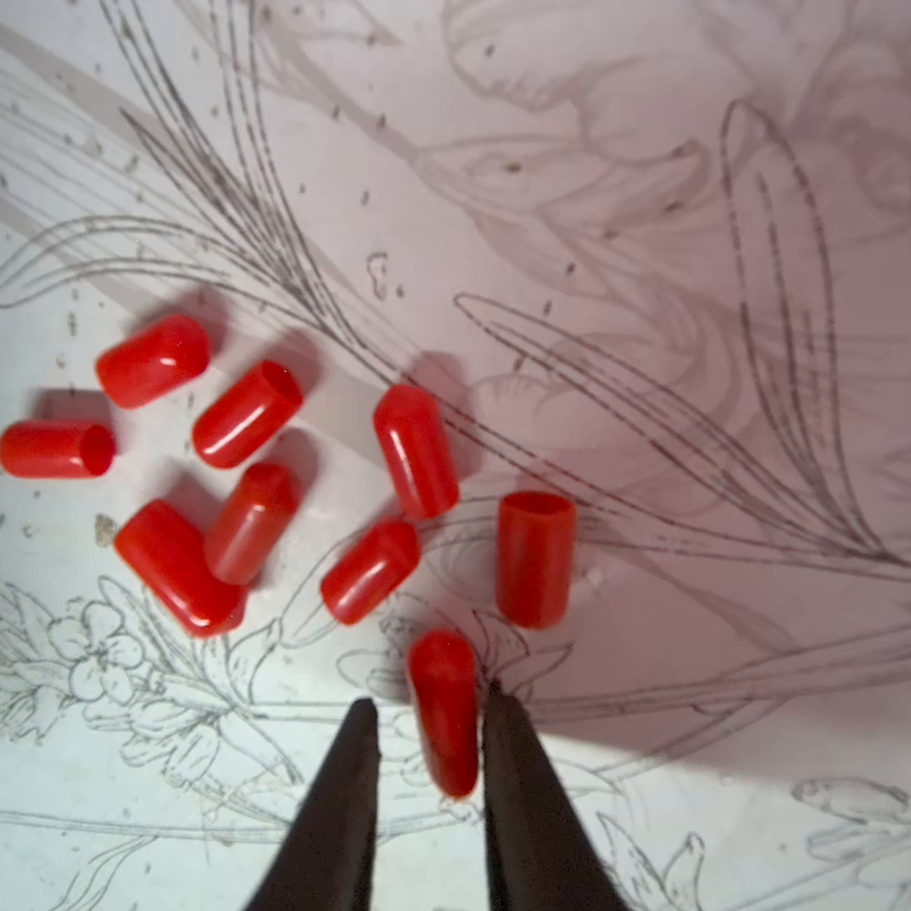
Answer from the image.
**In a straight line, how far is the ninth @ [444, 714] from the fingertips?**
0.3 centimeters

